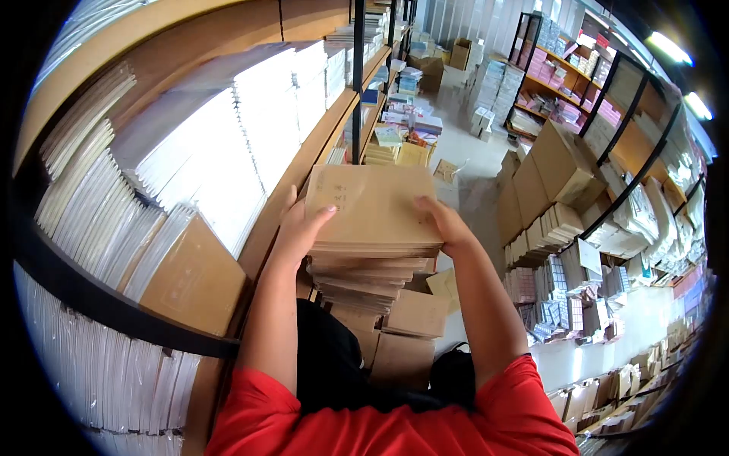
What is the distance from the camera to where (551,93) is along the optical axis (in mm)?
1708

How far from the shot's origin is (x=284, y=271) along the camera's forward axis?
0.336 meters

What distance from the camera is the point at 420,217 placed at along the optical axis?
42.8 cm

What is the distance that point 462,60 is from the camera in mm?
3095

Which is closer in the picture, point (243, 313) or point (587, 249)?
point (243, 313)

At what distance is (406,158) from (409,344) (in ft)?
3.570

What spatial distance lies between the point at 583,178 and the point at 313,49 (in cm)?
129.9

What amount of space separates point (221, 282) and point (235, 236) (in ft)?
0.357

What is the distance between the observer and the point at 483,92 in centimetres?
189.0

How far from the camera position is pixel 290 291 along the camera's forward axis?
34.5cm

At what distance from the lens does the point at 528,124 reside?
1.904 m

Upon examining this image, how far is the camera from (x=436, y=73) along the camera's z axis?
2311 millimetres

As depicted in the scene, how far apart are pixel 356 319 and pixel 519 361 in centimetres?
71.3

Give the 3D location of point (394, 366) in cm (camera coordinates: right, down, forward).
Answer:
(11.9, 64.5, 84.5)

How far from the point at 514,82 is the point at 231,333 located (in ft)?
8.576

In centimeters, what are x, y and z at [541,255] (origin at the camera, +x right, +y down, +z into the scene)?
(104.0, 23.8, 108.9)

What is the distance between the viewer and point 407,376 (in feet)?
2.678

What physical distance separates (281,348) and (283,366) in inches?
1.21

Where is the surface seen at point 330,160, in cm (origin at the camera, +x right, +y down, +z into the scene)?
(-13.5, -20.8, 85.3)
